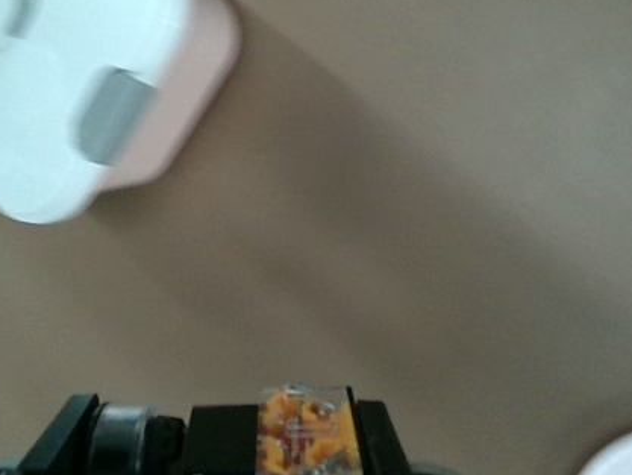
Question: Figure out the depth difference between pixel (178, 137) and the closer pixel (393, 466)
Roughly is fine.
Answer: About 15 inches

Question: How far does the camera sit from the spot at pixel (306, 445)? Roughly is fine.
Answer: About 5 inches

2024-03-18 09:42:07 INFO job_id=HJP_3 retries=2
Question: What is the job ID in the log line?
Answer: The job ID is HJP_3.

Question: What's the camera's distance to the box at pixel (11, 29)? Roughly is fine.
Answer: About 15 inches

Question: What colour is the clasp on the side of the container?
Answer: Grey

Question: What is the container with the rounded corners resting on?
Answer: It is resting on a plain brownish surface.

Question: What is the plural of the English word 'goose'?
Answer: Geese

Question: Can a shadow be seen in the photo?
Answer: Yes, a broad soft shadow can be seen.

